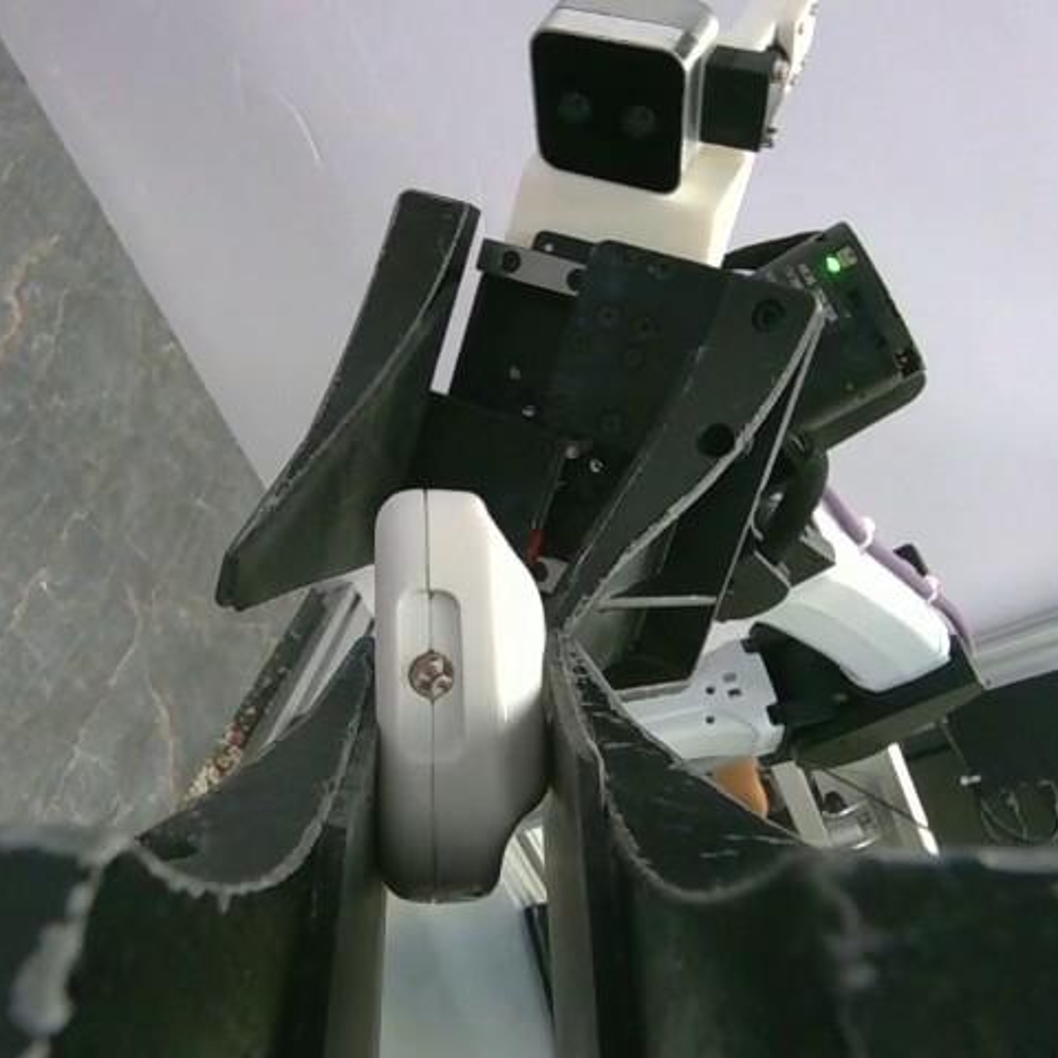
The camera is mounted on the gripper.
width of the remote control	0.7 inches.
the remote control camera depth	4.1 inches.
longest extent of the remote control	1.8 inches.
